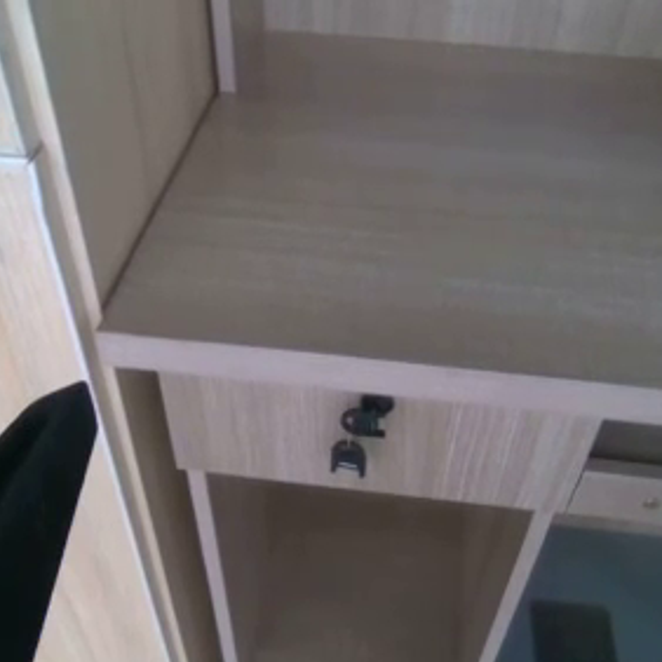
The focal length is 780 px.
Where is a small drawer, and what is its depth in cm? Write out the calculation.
Location: (463, 454)
Opposite edges: (170, 422), (578, 465)
Apparent size = sqrt((578 - 170)^2 + (465 - 422)^2) = 410 px
Real size: about 26.3 cm
Distance = focal length * real size / apparent size = 780 * 26.3 / 410 = 50.0 cm
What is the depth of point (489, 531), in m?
0.732
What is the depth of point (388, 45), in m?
0.683
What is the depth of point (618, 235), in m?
0.511
